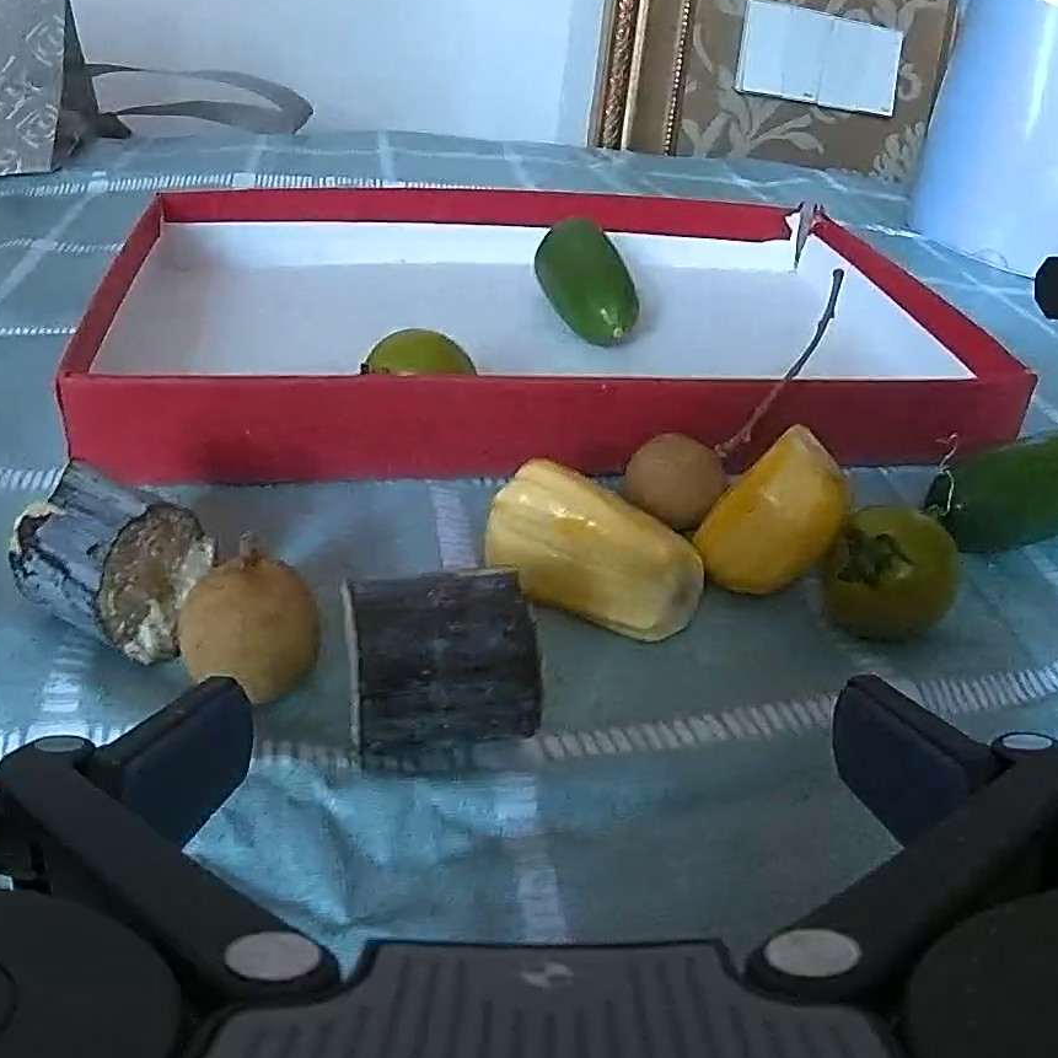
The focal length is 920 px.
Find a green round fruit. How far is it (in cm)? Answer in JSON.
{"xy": [418, 354], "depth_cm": 25.1}
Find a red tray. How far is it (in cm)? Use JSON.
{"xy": [430, 434], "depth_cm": 24.5}
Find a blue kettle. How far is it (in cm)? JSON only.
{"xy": [1040, 134], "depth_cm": 54.1}
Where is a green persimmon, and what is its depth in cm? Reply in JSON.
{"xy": [890, 587], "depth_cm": 20.2}
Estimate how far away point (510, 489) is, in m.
0.212
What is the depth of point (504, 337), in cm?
34.3
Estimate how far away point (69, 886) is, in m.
0.073
